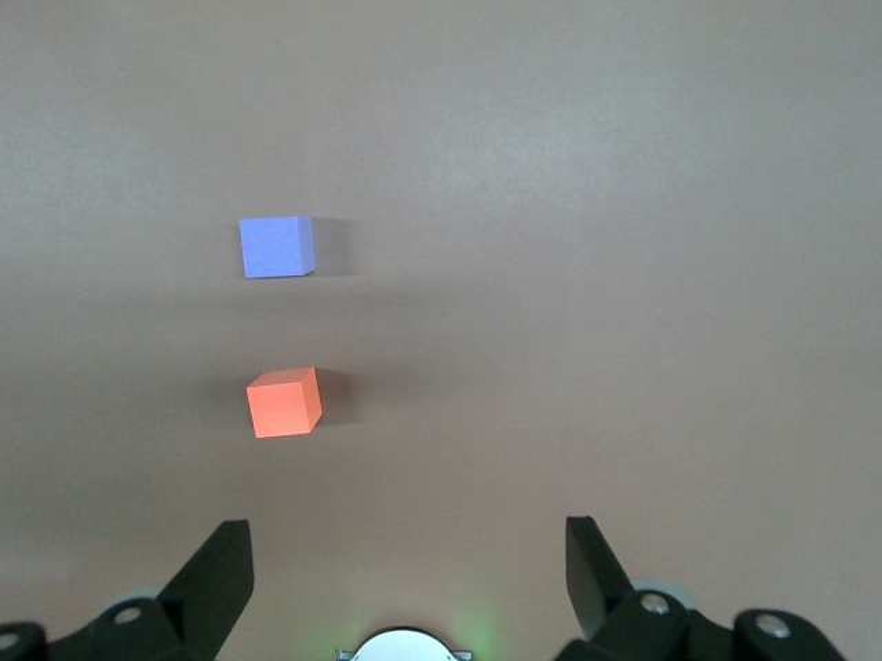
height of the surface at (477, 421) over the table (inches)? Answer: 0.0
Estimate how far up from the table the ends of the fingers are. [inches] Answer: 18.5
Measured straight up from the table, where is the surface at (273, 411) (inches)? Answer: 2.5
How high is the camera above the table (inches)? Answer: 24.2
